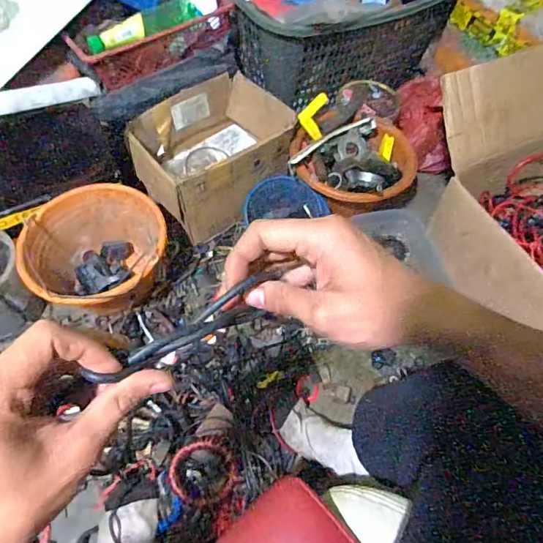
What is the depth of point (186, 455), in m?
0.665
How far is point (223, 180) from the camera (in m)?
0.875
